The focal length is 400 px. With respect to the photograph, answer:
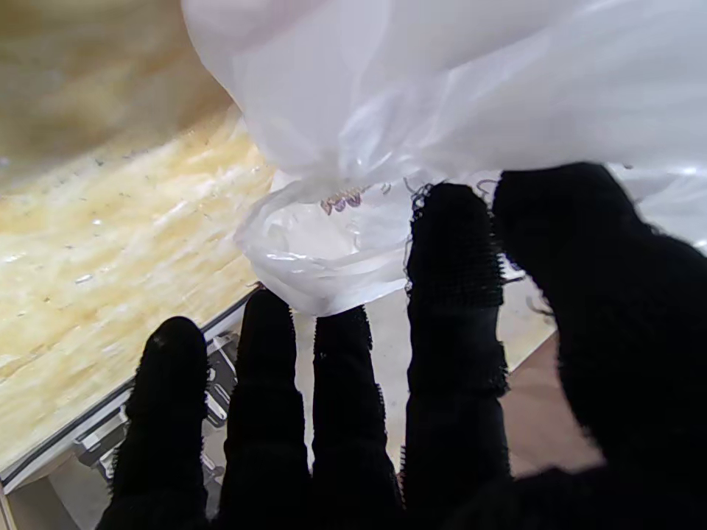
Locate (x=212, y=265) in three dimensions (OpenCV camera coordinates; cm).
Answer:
(-11.8, 0.0, 34.1)

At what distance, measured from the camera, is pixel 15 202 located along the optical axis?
13.6 cm

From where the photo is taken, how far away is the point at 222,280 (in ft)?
1.341

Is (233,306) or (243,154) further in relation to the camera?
(233,306)

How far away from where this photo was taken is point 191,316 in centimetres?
45.7

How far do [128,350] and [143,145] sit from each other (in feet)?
1.009

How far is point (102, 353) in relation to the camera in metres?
0.348

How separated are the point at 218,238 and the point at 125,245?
0.083 metres

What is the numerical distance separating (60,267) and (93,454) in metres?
0.456

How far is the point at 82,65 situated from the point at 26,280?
11.6cm

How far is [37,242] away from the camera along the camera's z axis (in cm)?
16.2

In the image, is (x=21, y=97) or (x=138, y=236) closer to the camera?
(x=21, y=97)

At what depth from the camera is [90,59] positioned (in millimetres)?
110

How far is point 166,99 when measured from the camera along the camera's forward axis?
0.142 meters

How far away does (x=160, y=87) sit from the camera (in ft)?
0.444

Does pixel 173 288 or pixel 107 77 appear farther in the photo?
pixel 173 288

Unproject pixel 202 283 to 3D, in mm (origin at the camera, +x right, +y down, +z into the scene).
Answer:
(-136, 17, 370)

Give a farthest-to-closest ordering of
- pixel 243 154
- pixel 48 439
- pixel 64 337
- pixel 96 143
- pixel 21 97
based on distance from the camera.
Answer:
pixel 48 439 > pixel 64 337 > pixel 243 154 > pixel 96 143 > pixel 21 97

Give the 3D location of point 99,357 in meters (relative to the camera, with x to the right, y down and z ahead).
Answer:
(-0.217, 0.079, 0.350)

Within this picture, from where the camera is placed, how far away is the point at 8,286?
0.175 metres

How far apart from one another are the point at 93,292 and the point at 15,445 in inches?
12.62

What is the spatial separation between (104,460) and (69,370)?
268 mm

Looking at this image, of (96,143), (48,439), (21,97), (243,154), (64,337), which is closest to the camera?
(21,97)
